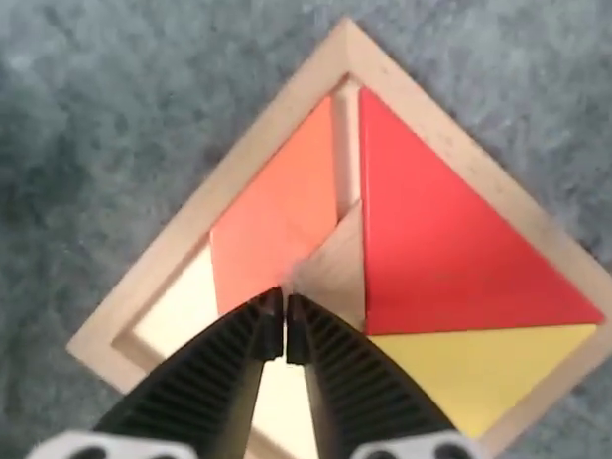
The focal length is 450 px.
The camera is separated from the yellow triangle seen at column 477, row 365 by 5 inches.
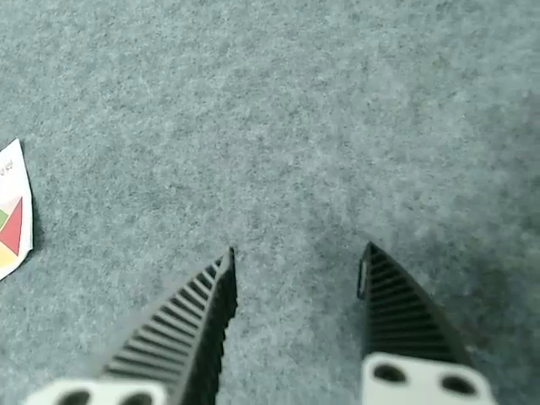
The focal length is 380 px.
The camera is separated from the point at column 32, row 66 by 12 inches.
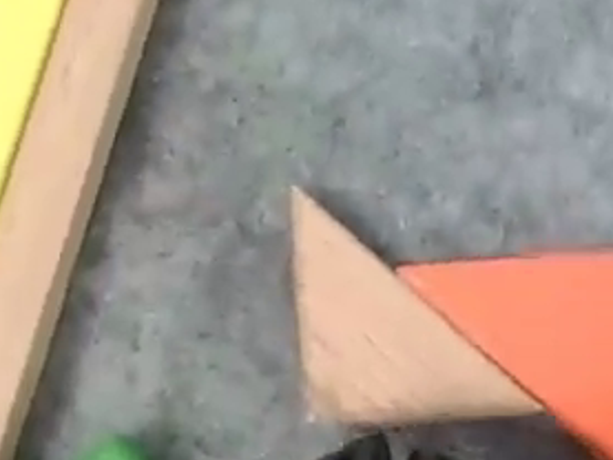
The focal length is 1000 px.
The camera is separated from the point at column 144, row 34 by 6 inches.
